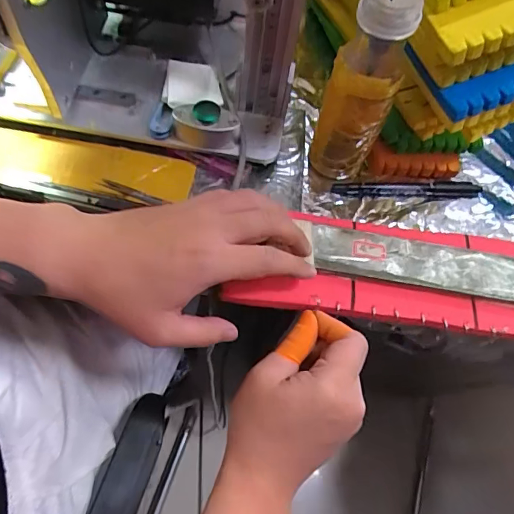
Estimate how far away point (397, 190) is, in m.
0.408
